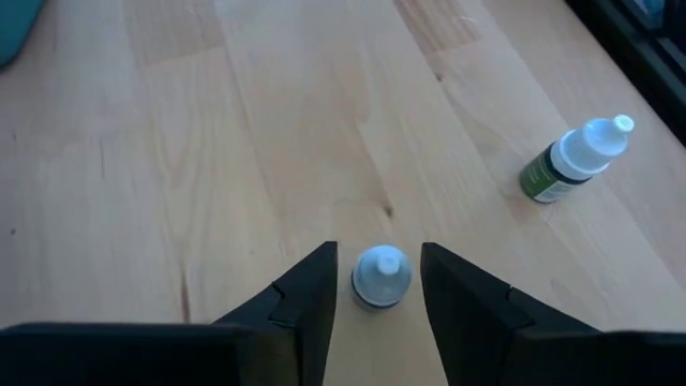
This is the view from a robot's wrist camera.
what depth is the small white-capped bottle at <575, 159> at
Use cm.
It's roughly 12.0 cm from the lens.

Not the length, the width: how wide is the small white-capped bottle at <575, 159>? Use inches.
About 0.7 in across.

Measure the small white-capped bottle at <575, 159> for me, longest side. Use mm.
It's about 49 mm long.

